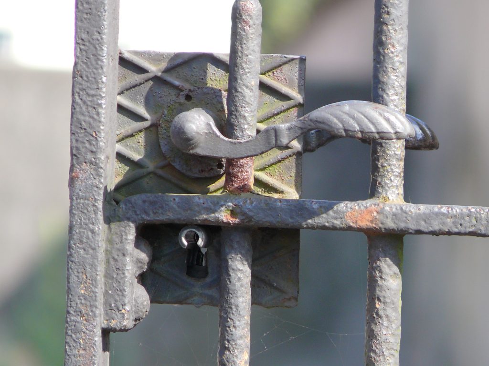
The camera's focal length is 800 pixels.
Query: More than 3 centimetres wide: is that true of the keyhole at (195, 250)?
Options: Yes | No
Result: No
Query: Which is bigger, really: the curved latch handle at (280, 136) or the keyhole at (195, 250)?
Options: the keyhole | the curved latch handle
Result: the curved latch handle
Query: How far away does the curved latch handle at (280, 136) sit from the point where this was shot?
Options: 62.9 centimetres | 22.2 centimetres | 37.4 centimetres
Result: 37.4 centimetres
